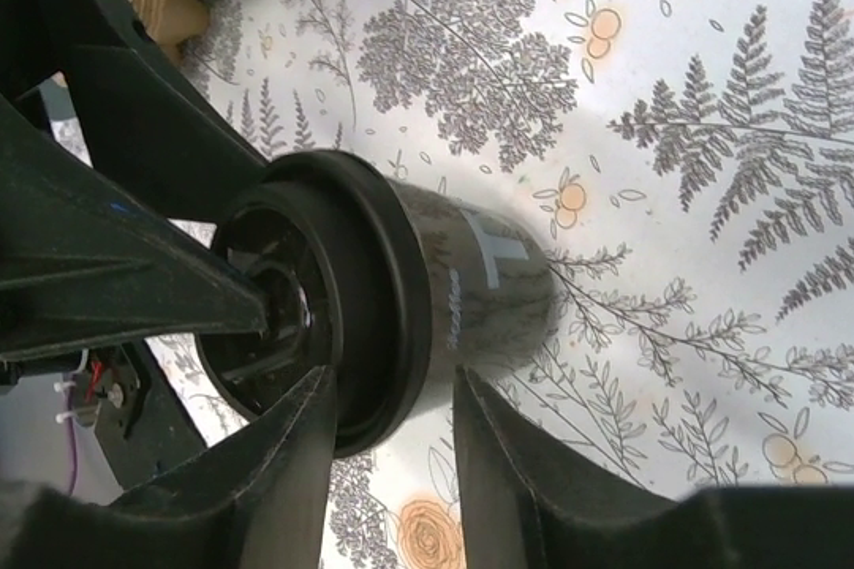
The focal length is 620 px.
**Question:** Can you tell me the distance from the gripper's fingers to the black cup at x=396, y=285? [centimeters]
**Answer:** About 2.3 cm from the black cup at x=396, y=285.

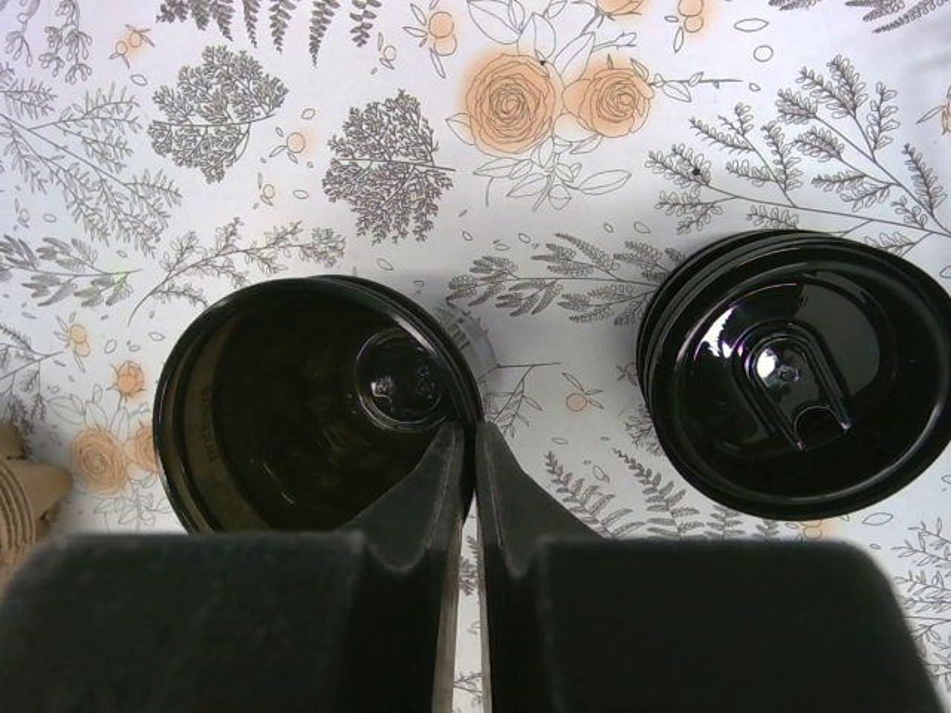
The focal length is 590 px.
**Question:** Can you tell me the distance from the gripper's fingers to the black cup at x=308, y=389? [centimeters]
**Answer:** About 7.8 cm from the black cup at x=308, y=389.

